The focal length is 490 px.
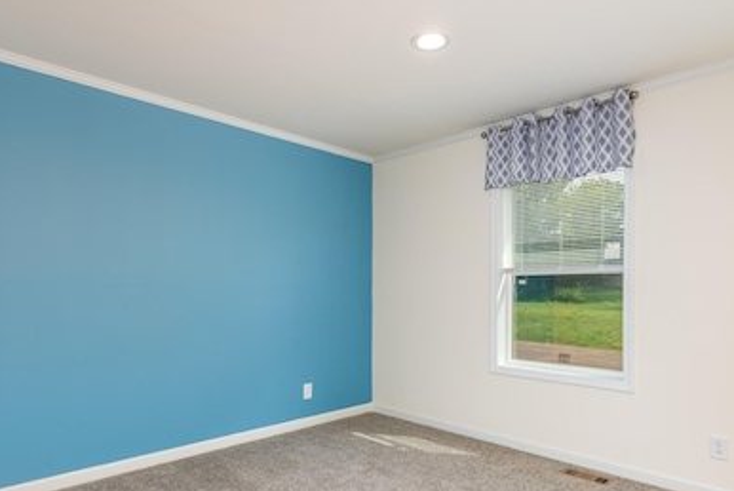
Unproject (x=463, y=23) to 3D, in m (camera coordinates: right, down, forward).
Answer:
(0.45, -1.01, 2.42)

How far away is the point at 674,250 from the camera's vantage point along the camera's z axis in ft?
9.24

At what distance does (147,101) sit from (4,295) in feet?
4.83

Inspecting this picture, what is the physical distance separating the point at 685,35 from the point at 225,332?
3.28 meters

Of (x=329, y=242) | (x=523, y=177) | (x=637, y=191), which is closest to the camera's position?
(x=637, y=191)

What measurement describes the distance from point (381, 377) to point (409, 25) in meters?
3.07

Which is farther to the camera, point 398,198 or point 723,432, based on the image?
point 398,198

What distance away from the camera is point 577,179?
338cm

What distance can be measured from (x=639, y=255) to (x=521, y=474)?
1541 millimetres

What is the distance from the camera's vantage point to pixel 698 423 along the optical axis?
263 cm

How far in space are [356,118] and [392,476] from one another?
8.20 ft

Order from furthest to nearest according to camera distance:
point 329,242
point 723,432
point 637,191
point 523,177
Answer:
point 329,242 > point 523,177 > point 637,191 > point 723,432

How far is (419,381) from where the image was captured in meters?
4.16

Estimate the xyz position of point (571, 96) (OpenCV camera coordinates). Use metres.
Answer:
(1.32, -0.93, 3.26)

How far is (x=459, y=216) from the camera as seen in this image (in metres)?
3.99

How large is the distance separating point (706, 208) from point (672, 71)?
80 cm

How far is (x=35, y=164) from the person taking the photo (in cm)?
287

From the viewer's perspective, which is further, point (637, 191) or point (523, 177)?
point (523, 177)

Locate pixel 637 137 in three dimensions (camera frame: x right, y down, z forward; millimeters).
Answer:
(1651, -630, 3035)

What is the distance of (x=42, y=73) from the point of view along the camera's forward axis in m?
2.95

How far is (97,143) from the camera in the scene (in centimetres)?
312

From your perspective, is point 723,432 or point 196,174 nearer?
point 723,432

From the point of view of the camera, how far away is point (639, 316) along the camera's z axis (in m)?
2.92
